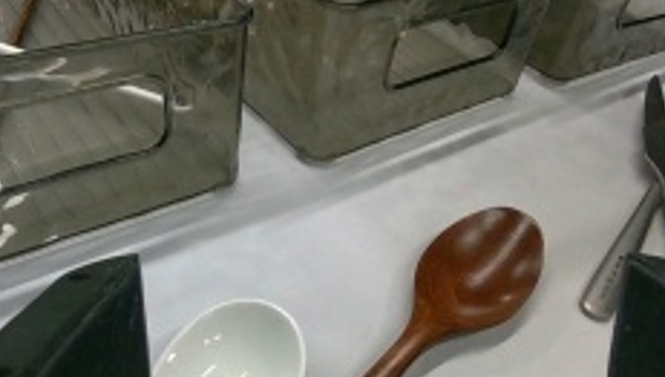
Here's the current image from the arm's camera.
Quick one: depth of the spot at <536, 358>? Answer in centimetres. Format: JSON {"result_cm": 22.0}
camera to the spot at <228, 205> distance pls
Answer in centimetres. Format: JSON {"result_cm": 25.7}
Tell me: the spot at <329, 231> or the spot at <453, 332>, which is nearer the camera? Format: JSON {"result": "spot at <453, 332>"}
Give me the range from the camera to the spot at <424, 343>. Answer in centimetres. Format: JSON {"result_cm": 20.4}
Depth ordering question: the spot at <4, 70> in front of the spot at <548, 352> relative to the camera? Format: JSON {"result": true}
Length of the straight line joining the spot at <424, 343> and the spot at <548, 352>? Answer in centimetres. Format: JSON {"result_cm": 5.2}
